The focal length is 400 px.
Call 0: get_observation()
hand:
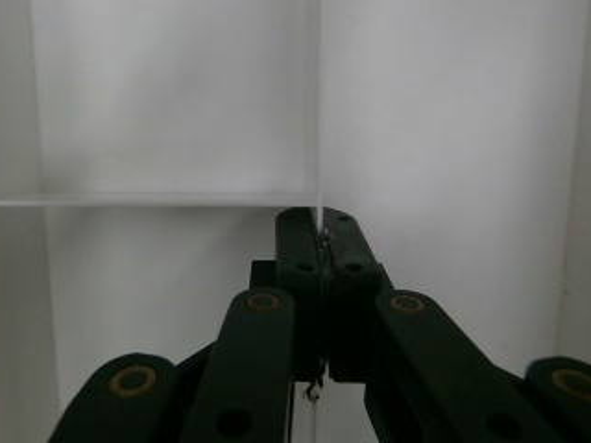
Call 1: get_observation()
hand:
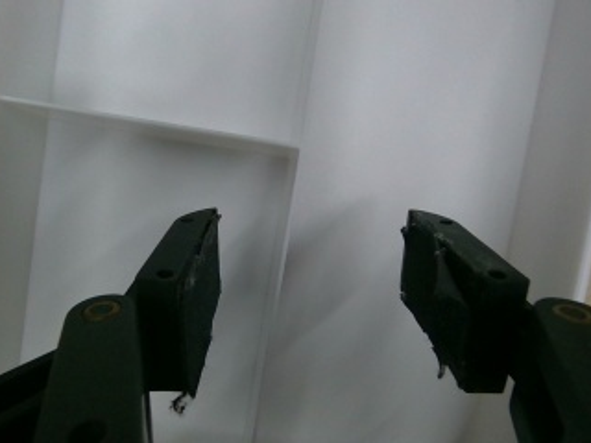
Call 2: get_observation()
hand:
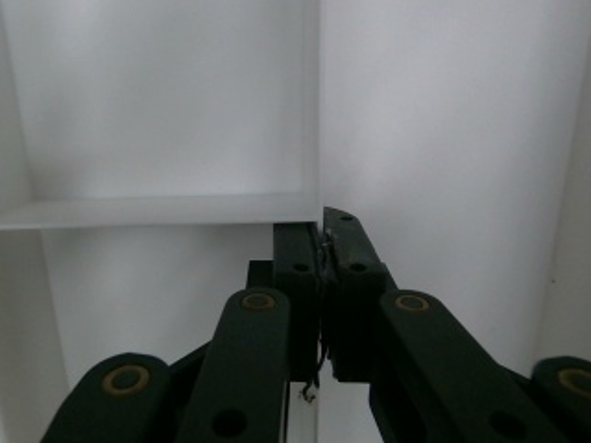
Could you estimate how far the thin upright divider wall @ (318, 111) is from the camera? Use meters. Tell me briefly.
0.109 meters or so.

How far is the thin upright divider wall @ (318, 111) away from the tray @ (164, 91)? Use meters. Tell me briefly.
It's about 0.042 meters.

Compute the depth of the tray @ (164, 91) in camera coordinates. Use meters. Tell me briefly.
0.107 meters, roughly.

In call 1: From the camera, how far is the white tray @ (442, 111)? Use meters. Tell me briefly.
Looks like 0.136 meters.

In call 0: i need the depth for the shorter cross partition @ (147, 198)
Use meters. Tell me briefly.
0.110 meters from the camera.

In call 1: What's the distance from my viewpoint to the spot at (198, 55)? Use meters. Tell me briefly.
I'd estimate 0.126 meters.

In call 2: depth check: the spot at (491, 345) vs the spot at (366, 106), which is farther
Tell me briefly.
I think the spot at (491, 345).

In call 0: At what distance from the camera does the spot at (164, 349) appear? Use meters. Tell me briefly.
The camera is 0.125 meters from the spot at (164, 349).

